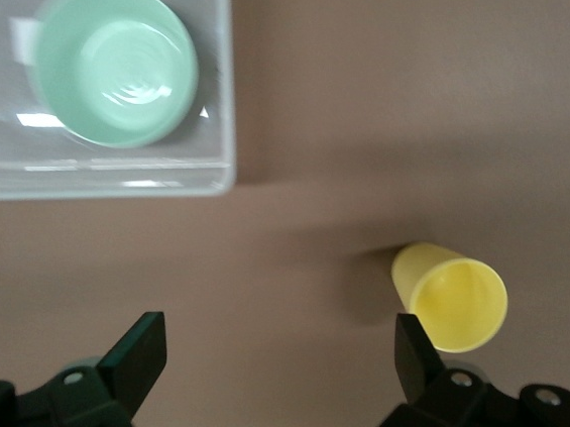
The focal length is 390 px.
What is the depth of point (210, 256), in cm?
36.3
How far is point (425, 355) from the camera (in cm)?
11.8
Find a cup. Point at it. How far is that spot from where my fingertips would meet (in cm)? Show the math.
Where the fingertips would meet: pixel (280, 336), depth: about 16.4 cm
Cup: pixel (457, 296), depth: about 34.7 cm
Forward = object depth - fingertip depth = 34.7 - 16.4 = 18.3 cm
Right of the fingertips: about 14.7 cm
Down from the fingertips: about 3.3 cm
Straight-line distance = sqrt(forward^2 + right^2 + down^2) = sqrt(18.3^2 + 14.7^2 + 3.3^2) = 23.7 cm
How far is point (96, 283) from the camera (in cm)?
35.8
